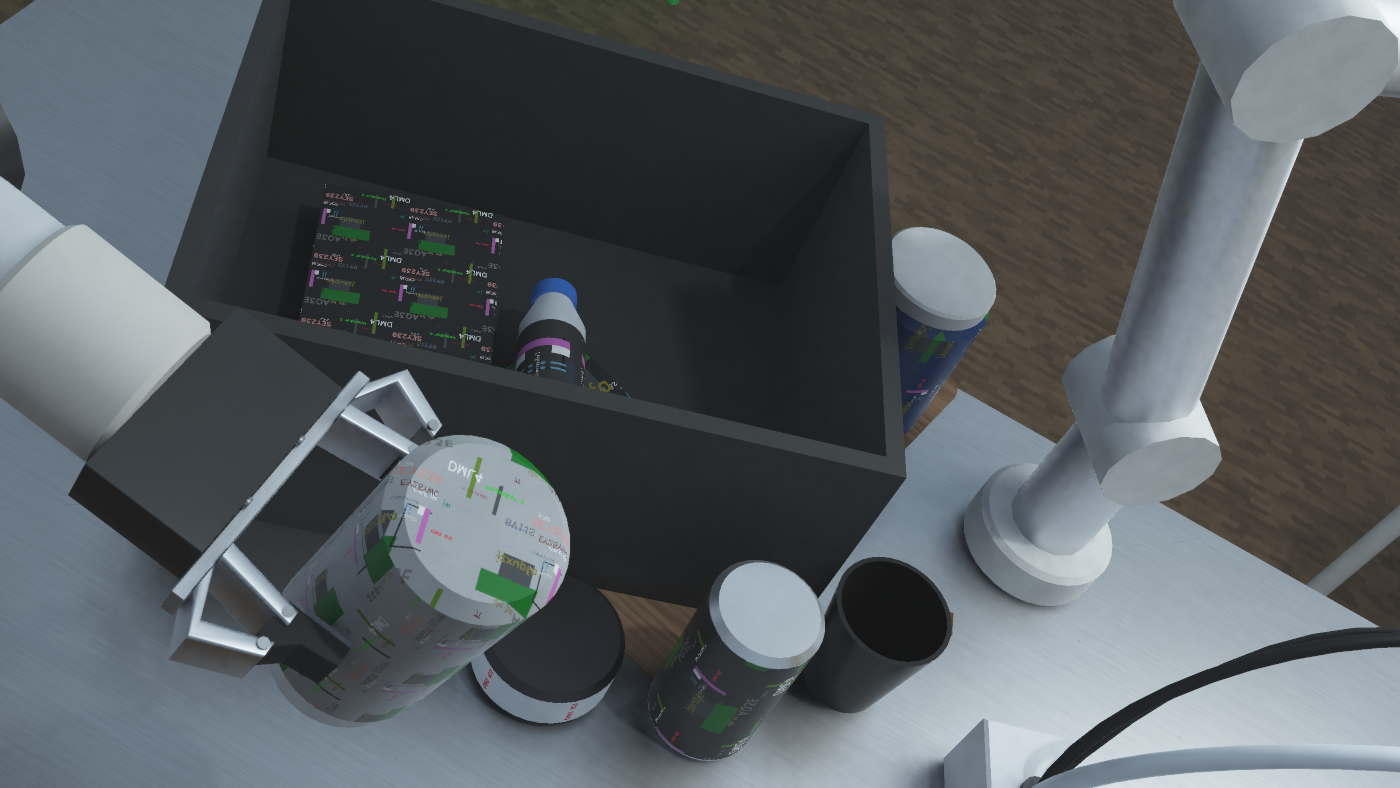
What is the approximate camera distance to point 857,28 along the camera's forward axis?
282.4 centimetres

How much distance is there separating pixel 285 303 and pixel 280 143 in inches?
5.12

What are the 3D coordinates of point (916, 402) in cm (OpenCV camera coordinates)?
(14.7, 0.6, 107.1)

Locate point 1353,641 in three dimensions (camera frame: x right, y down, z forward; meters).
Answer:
(0.334, 0.126, 0.804)

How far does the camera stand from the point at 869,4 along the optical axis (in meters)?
2.882

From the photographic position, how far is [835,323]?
39.93 inches

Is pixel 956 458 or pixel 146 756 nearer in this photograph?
pixel 146 756

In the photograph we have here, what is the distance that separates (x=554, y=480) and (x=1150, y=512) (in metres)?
0.496

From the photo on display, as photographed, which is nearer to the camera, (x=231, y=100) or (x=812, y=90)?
(x=231, y=100)

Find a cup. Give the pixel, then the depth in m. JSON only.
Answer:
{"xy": [886, 625], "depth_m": 0.970}

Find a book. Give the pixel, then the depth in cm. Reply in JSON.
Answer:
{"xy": [405, 272], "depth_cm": 100.6}

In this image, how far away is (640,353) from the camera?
42.62 inches

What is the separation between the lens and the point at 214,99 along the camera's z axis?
3.629ft

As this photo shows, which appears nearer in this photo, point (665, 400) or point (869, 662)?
point (869, 662)

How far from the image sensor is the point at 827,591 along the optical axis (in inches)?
39.95

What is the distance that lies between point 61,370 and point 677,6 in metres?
2.250

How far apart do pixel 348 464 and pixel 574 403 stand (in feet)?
0.464

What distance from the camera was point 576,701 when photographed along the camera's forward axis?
0.874 m

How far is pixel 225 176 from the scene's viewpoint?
0.839 metres
